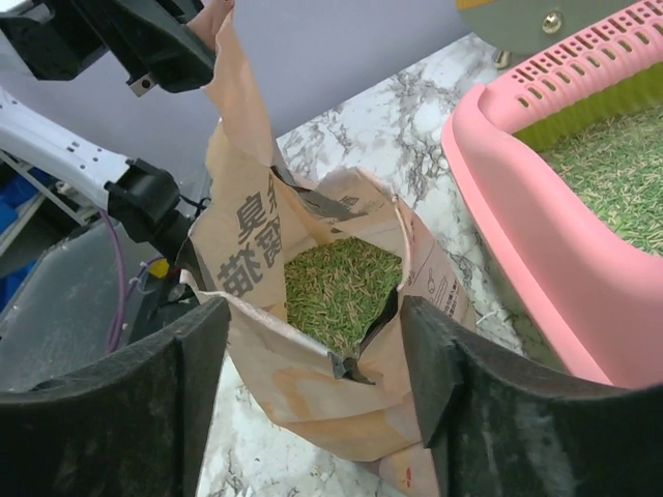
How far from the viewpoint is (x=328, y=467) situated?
30.2 centimetres

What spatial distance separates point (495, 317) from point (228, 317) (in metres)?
0.240

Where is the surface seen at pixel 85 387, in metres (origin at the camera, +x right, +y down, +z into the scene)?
(-0.042, 0.023, 0.069)

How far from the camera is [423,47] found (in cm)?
72.0

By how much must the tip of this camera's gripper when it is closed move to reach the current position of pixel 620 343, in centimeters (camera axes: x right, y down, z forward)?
(12.2, 1.9, 1.3)

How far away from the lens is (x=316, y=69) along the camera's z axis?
0.737 meters

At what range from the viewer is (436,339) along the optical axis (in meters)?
0.103

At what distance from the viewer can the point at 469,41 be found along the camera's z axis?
2.153ft

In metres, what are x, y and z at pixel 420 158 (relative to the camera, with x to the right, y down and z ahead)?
(0.107, -0.113, 0.505)

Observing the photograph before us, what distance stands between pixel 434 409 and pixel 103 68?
834 millimetres

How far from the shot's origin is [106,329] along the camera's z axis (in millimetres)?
599

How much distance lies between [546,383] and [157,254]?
69.3 cm

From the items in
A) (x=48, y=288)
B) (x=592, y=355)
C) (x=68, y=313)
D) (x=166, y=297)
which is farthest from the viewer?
(x=48, y=288)

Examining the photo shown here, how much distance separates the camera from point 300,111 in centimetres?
78.5

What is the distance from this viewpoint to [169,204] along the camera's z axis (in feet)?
1.801

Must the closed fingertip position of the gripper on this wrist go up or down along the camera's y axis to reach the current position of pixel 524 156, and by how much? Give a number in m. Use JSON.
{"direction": "up", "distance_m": 0.067}

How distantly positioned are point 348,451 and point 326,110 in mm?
666

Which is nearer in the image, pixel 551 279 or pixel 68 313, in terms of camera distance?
pixel 551 279

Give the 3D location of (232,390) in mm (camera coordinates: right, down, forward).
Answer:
(-99, 138, 399)

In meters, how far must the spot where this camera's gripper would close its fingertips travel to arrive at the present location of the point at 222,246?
0.066

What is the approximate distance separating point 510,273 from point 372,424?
0.386ft

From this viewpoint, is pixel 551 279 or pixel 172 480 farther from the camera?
pixel 551 279

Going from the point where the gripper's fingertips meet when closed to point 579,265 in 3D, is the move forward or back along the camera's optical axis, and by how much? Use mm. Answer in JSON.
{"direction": "forward", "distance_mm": 21}

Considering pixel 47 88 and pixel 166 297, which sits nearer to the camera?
pixel 166 297

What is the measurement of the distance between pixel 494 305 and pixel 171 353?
0.286 metres

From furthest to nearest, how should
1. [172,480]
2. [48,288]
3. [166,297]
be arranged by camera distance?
[48,288], [166,297], [172,480]

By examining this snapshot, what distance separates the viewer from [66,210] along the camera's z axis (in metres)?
2.428
